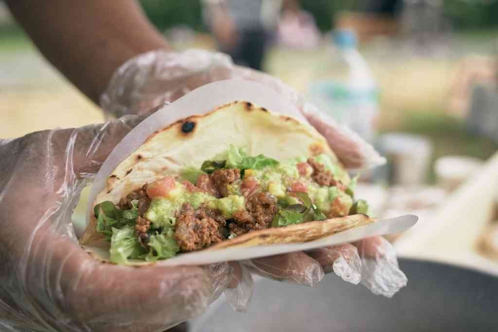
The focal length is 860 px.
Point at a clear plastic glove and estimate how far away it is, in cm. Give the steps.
Location: (345, 142)
Endpoints: (150, 52), (394, 291)
Apparent span = √((394 − 150)² + (291 − 52)²) = 342 px
Real span ≈ 20.4 cm
Depth = focal length × real span ÷ apparent span = 860 × 20.4 ÷ 342 = 51.3 cm
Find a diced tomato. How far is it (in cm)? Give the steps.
Location: (161, 187)
Endpoints: (147, 193), (174, 180)
Apparent span = √((174 − 147)² + (193 − 180)²) = 30 px
Real span ≈ 1.5 cm
Depth = focal length × real span ÷ apparent span = 860 × 1.5 ÷ 30 = 43.0 cm
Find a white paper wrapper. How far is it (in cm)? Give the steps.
Location: (206, 104)
Endpoints: (139, 124), (398, 231)
Apparent span = √((398 − 139)² + (231 − 124)²) = 280 px
Real span ≈ 13.9 cm
Depth = focal length × real span ÷ apparent span = 860 × 13.9 ÷ 280 = 42.7 cm
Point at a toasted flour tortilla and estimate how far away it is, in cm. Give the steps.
Location: (218, 141)
Endpoints: (118, 165), (337, 161)
Apparent span = √((337 − 118)² + (165 − 161)²) = 219 px
Real span ≈ 11.4 cm
Depth = focal length × real span ÷ apparent span = 860 × 11.4 ÷ 219 = 44.8 cm
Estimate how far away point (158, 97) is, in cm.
53.8
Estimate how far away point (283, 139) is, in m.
0.484
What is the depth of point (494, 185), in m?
0.712
